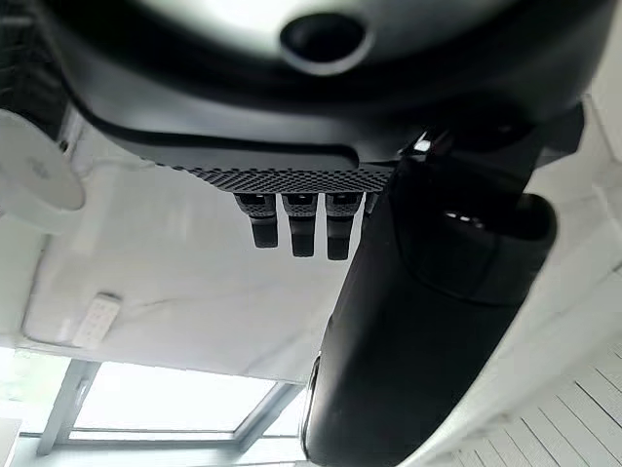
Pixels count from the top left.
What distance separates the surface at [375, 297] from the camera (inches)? It's roughly 2.4 inches from the lens.
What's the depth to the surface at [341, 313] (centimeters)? Its depth is about 7.4 centimeters.
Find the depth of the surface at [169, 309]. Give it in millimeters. The surface at [169, 309] sits about 941 millimeters away.
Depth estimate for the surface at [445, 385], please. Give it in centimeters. Maybe 6.4 centimeters.
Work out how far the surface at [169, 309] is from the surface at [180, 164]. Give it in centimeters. About 99.6 centimeters apart.
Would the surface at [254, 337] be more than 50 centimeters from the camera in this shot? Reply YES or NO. YES
